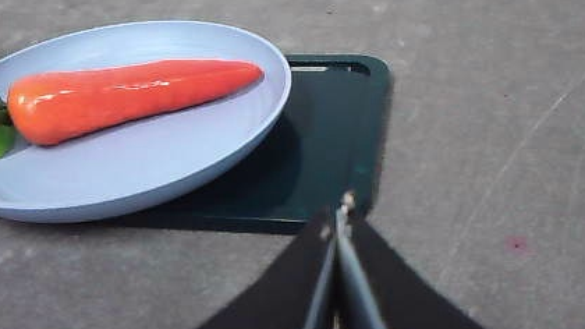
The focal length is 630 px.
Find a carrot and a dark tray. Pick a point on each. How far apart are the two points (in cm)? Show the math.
Carrot: at (55, 108), depth ≈ 33.6 cm
Dark tray: at (321, 152), depth ≈ 34.7 cm
Gap in the image plane ≈ 14.4 cm
Depth gap = 34.7 − 33.6 = 1.1 cm
Total distance = √(gap in the image plane² + depth gap²) = √(14.4² + 1.1²) = 14.4 cm
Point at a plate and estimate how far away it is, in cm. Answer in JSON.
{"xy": [126, 167], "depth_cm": 33.6}
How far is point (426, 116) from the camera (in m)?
0.378
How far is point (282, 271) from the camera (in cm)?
9.9
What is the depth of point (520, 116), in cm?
37.2
